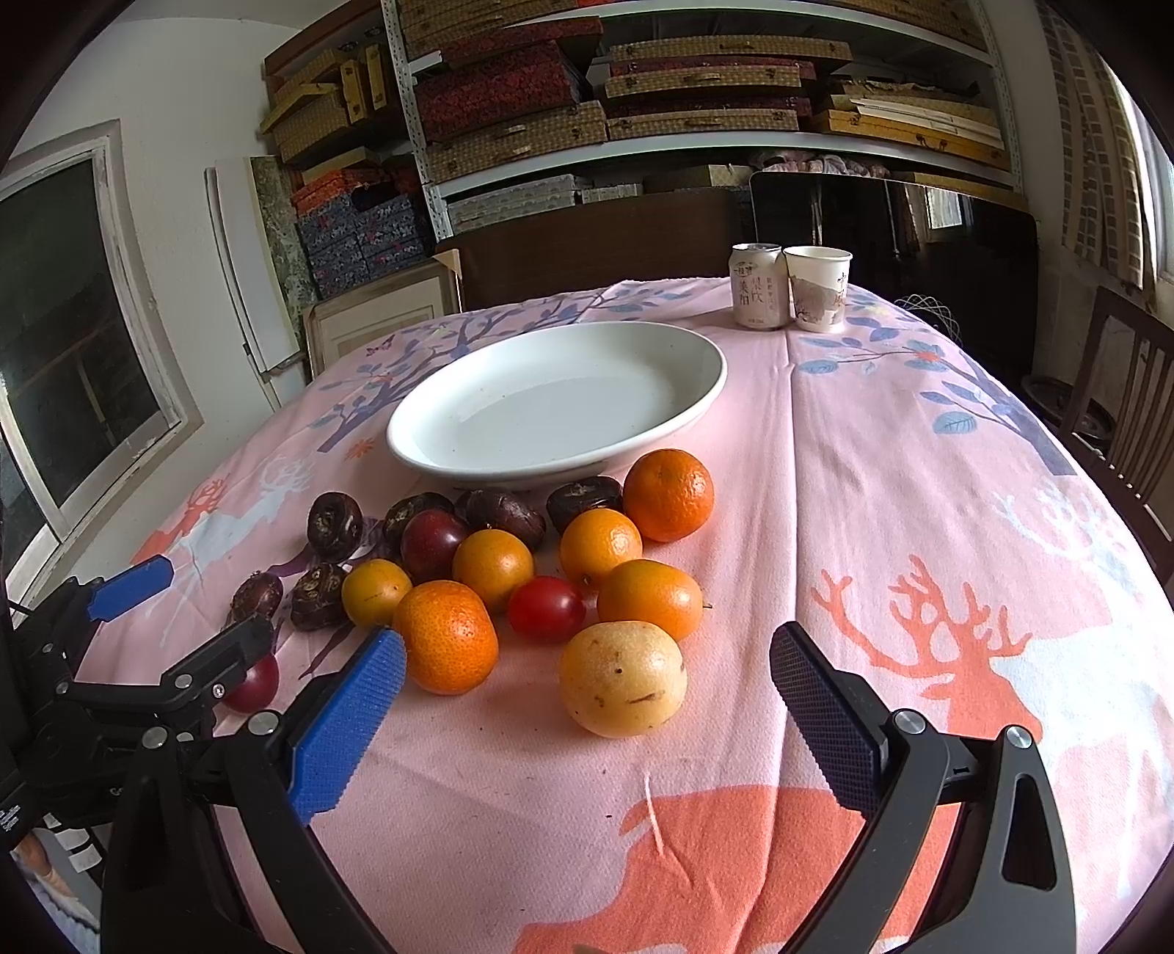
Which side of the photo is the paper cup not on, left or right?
left
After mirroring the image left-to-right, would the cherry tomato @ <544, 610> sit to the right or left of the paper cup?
right
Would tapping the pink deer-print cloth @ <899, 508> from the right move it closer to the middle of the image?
yes
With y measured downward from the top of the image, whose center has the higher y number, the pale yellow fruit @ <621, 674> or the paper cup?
the pale yellow fruit
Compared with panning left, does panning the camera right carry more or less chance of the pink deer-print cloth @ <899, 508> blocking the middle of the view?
more
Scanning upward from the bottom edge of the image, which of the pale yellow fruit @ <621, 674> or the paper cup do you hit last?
the paper cup
